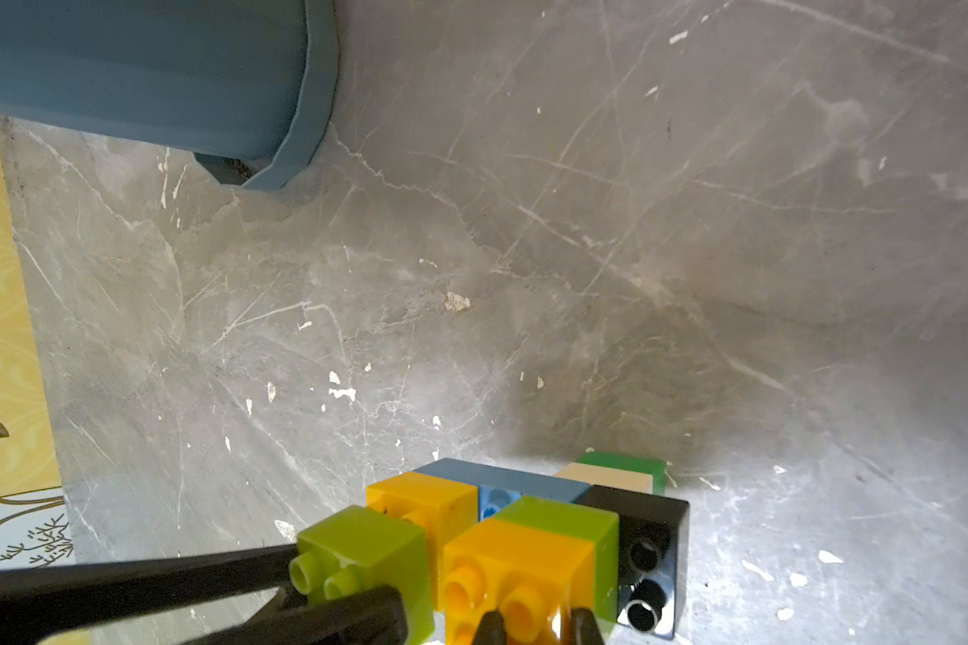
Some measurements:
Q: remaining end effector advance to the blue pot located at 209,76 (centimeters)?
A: around 16.7 centimeters
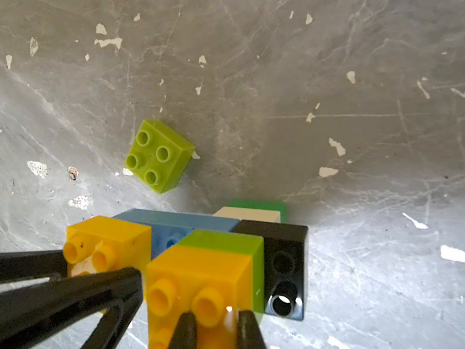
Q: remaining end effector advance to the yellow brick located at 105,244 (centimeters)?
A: around 3.3 centimeters
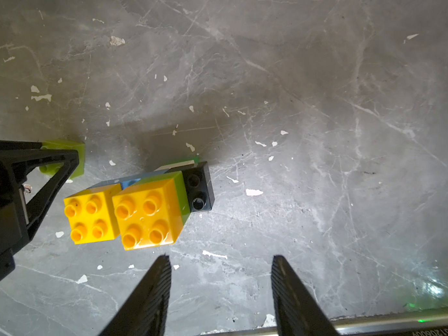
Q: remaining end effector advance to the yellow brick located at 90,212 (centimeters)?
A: around 4.6 centimeters
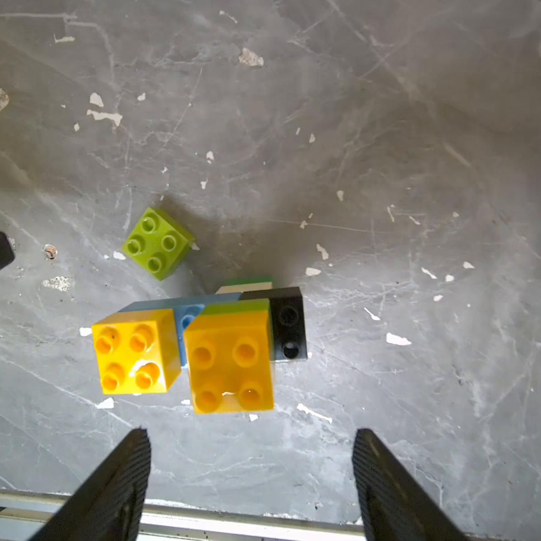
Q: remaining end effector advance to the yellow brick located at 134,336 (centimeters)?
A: around 4.0 centimeters
